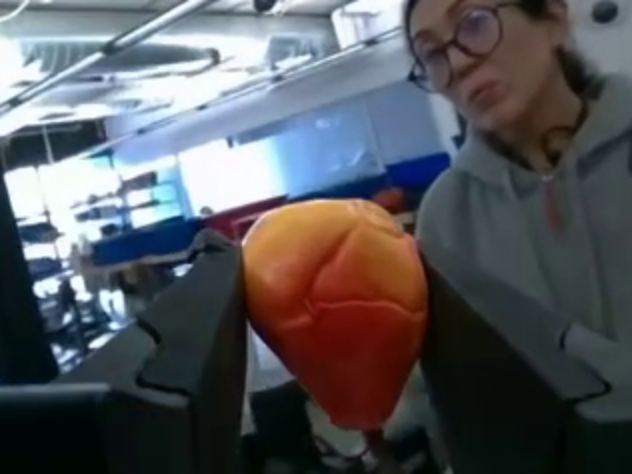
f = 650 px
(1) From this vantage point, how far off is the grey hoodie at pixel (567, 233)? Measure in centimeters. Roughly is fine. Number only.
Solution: 63
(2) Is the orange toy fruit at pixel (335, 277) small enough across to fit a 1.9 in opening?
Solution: Yes
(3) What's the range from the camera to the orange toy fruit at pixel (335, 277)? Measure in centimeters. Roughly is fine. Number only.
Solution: 9
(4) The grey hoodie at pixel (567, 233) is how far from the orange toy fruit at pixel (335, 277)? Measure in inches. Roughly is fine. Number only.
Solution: 24
